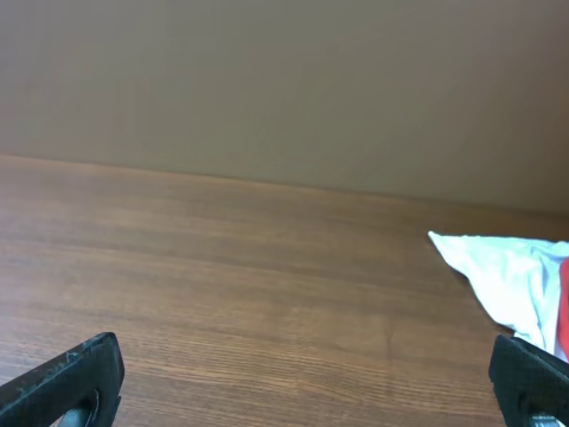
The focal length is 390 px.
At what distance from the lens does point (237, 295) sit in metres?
0.383

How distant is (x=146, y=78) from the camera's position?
1.883 feet

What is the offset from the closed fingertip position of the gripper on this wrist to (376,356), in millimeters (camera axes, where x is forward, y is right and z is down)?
(227, 71, 87)

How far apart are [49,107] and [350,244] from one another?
509 mm

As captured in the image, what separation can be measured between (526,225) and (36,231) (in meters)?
0.652

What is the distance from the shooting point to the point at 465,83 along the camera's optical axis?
0.511 meters

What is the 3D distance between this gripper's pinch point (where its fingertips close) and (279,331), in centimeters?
25.8

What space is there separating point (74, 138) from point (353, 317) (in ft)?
1.756

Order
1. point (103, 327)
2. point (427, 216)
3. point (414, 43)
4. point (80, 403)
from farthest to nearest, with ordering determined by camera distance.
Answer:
1. point (427, 216)
2. point (414, 43)
3. point (103, 327)
4. point (80, 403)

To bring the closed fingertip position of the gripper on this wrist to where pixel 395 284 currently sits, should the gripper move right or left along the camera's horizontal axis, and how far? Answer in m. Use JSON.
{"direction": "right", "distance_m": 0.113}

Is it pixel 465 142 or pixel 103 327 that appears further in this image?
pixel 465 142

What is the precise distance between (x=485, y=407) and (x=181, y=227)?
0.375 m

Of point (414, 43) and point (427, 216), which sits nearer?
point (414, 43)

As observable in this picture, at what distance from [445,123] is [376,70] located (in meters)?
0.128

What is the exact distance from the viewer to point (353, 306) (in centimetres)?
37.5

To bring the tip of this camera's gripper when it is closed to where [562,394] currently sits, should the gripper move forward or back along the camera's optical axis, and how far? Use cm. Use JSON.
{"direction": "back", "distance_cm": 2.8}

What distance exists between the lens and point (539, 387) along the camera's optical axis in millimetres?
73

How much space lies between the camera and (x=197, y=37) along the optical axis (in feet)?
1.753

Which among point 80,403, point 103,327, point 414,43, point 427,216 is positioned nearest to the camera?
point 80,403

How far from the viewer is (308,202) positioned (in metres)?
0.572

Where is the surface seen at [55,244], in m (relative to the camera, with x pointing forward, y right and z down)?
(0.447, -0.253, 0.035)

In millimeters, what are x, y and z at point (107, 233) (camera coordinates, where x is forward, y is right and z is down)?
(471, -208, 23)

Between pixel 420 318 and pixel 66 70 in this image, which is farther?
pixel 66 70

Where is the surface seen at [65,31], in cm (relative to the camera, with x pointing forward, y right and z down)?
(55.7, -30.3, -25.4)

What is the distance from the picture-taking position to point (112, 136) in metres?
0.629

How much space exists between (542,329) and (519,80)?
0.340 metres

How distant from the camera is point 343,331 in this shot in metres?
0.345
